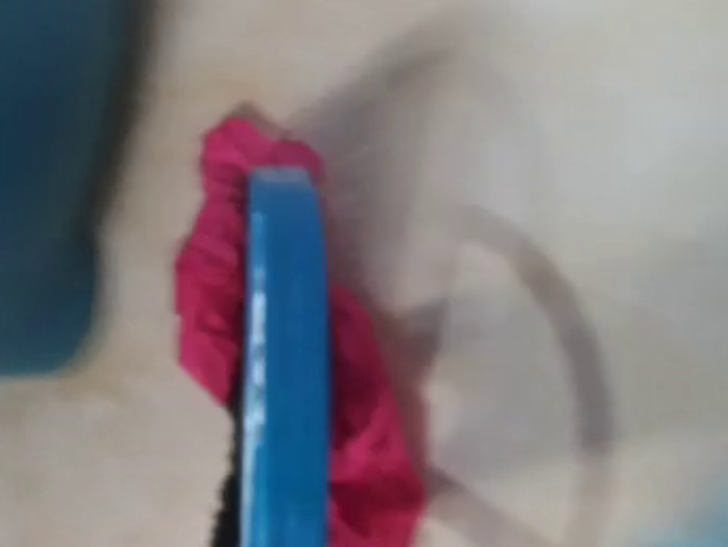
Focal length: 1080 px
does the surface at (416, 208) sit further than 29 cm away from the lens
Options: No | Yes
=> No
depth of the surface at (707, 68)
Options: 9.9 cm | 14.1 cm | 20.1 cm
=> 14.1 cm
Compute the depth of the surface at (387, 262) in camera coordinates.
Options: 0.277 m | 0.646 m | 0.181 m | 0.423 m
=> 0.181 m
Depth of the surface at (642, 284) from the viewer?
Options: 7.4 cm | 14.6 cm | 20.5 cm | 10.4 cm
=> 14.6 cm
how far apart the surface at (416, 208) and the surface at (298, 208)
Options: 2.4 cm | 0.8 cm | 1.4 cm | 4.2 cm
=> 4.2 cm
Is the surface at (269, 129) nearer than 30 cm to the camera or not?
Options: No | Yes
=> Yes
